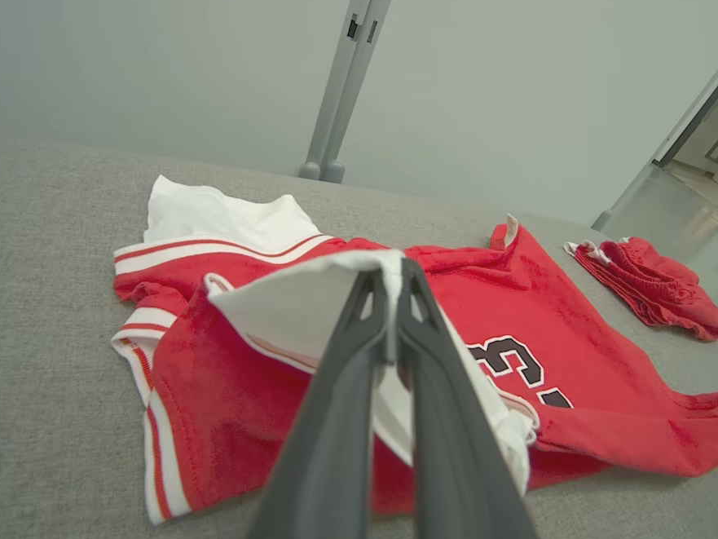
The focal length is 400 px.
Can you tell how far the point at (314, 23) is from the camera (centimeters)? Estimated at 57.7 cm.
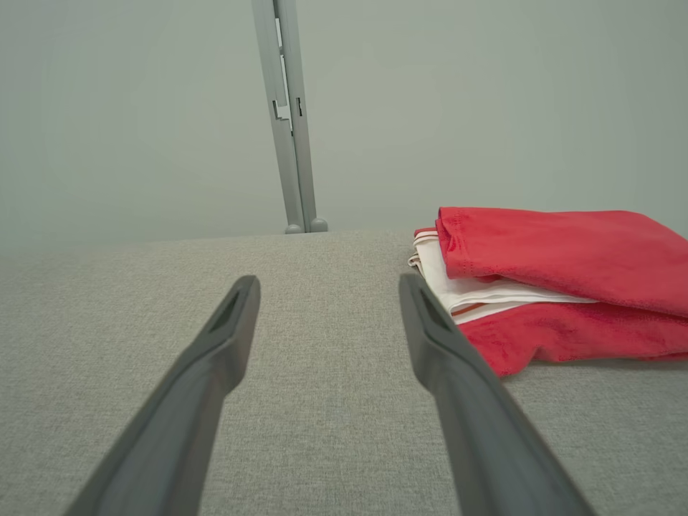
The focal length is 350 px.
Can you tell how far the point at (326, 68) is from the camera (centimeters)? Estimated at 65.2 cm.
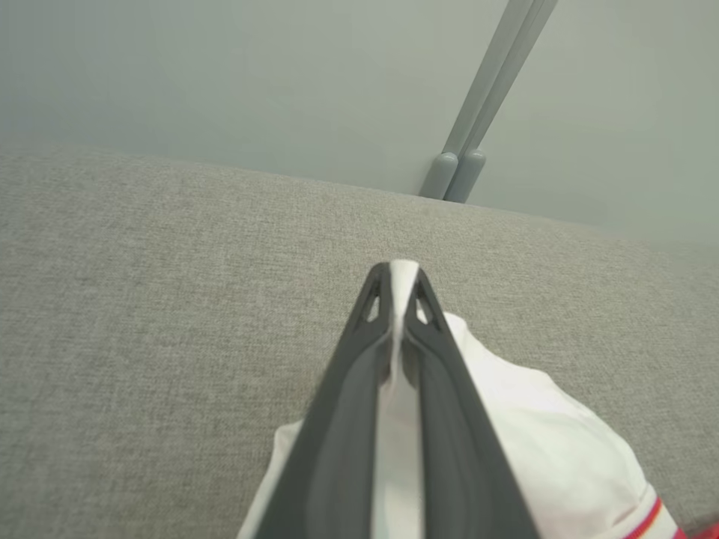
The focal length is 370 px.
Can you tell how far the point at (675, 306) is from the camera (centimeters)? Estimated at 22.7 cm.
